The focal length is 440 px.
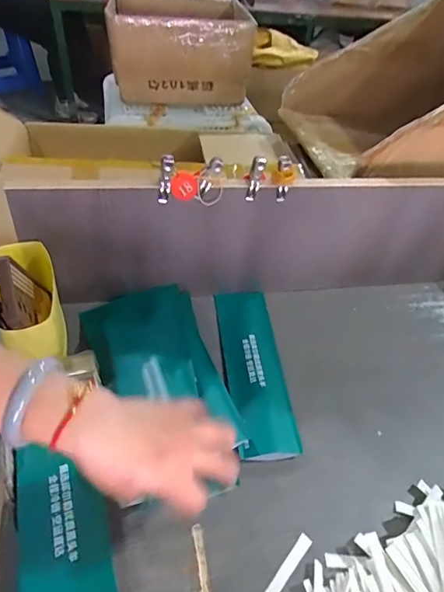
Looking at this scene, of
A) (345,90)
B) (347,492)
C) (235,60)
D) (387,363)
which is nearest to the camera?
(347,492)

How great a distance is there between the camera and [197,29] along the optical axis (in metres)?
0.998

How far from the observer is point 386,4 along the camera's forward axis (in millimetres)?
2322

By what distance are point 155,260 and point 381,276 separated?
1.242ft

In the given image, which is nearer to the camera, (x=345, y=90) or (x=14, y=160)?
(x=14, y=160)

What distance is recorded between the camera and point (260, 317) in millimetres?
687

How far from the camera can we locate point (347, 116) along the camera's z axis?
0.995 m

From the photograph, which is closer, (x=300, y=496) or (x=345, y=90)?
(x=300, y=496)

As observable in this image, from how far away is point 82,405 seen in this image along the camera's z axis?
313mm

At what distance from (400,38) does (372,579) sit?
93.9cm

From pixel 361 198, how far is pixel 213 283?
252 mm

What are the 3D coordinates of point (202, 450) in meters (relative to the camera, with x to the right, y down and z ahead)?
(-0.016, 0.128, 0.366)

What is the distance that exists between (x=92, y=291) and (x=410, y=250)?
0.506 metres

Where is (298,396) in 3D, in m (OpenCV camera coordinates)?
(0.103, 0.135, 0.594)

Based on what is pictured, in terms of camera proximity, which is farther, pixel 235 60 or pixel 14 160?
pixel 235 60

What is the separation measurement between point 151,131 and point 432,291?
25.46 inches

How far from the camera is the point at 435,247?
0.720m

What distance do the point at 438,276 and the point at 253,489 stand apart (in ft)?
1.707

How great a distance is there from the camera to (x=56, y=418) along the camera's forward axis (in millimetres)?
322

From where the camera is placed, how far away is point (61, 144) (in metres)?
0.926

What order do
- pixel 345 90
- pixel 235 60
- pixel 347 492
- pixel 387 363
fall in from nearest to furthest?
pixel 347 492 → pixel 387 363 → pixel 345 90 → pixel 235 60

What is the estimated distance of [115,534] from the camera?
1.469 feet

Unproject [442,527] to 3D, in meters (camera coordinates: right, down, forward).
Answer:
(0.230, 0.243, 0.461)
